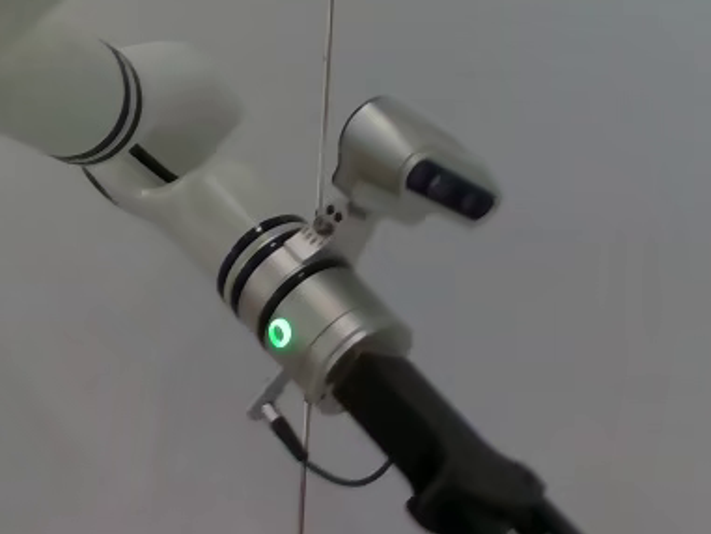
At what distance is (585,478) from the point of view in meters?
0.770

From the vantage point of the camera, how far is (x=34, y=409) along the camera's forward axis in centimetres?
73.2

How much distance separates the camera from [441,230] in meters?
0.747

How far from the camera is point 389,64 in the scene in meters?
0.731

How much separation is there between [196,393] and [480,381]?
0.190 m

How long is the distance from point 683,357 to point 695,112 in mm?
163

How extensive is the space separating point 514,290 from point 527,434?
0.099m

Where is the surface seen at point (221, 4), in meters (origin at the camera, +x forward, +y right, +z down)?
(0.717, -0.084, -0.163)

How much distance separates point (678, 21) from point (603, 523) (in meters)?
0.337

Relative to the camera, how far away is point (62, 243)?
726mm

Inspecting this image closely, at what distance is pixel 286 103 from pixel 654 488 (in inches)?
14.21

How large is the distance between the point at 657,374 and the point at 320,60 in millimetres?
308

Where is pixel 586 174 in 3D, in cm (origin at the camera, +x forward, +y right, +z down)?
(75.0, 15.2, -6.0)

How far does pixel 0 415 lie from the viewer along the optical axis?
730mm

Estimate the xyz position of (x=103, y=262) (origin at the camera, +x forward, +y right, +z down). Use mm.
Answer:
(729, -162, -3)

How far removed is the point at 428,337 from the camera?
0.753 metres

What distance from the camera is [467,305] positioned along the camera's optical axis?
753 millimetres

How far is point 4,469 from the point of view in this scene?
2.406ft
